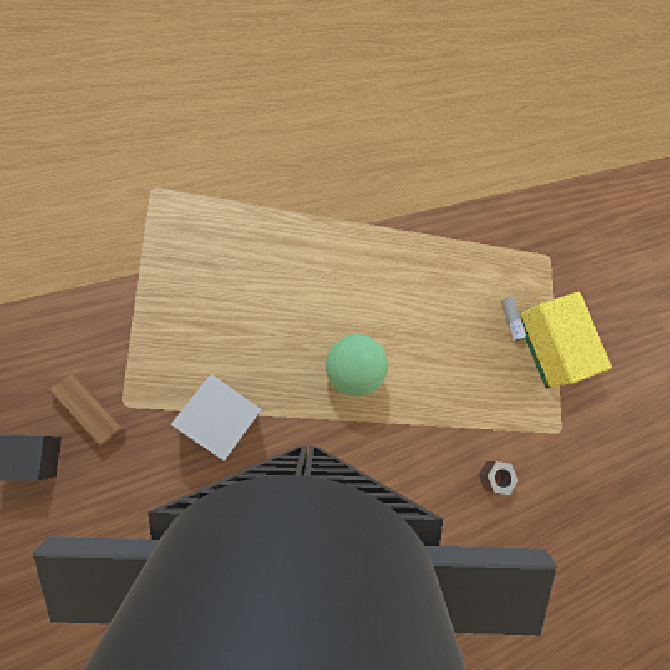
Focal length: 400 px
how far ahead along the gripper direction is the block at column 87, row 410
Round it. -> 19 cm.
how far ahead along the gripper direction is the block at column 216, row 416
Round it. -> 17 cm.
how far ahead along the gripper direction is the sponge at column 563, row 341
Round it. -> 31 cm.
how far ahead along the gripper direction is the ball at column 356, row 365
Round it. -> 22 cm.
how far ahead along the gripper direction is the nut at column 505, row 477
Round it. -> 25 cm.
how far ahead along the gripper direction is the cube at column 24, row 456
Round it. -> 14 cm.
